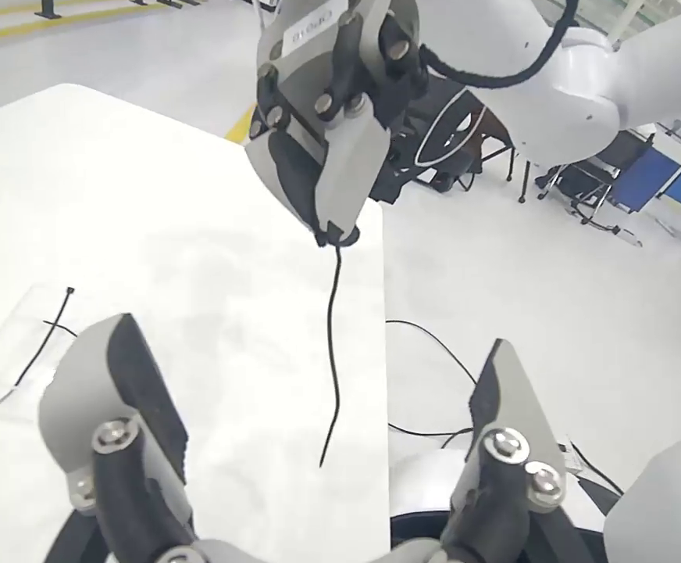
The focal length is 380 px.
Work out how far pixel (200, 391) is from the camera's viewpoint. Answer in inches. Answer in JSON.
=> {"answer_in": 11.8}
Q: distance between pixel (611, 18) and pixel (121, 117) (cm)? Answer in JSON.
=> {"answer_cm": 590.8}
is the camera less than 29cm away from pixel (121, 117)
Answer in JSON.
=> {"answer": false}
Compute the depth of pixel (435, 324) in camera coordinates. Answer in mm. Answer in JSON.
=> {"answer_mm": 1625}
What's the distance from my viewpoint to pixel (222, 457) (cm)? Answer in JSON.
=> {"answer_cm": 26.5}
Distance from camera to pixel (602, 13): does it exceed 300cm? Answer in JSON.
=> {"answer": true}
